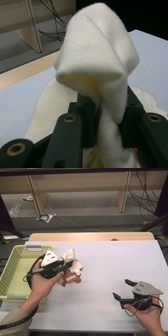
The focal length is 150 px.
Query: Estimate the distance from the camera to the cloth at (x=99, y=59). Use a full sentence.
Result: The photo places the cloth at (x=99, y=59) at a depth of 0.063m.
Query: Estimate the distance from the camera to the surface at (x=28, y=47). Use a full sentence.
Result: From the lens, the surface at (x=28, y=47) is about 1.973m away.
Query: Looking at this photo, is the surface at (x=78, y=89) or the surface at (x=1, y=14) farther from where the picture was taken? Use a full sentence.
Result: From the camera's viewpoint, the farther of the surface at (x=78, y=89) and the surface at (x=1, y=14) is the surface at (x=1, y=14).
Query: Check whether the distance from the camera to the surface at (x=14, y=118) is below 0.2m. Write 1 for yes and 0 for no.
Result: 0
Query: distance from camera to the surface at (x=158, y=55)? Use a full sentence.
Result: The camera is separated from the surface at (x=158, y=55) by 0.458m.
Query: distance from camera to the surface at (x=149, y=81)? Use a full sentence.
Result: Looking through the camera, the surface at (x=149, y=81) is about 0.367m away.
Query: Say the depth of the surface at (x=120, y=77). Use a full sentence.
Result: The scene depth at the surface at (x=120, y=77) is 0.065m.
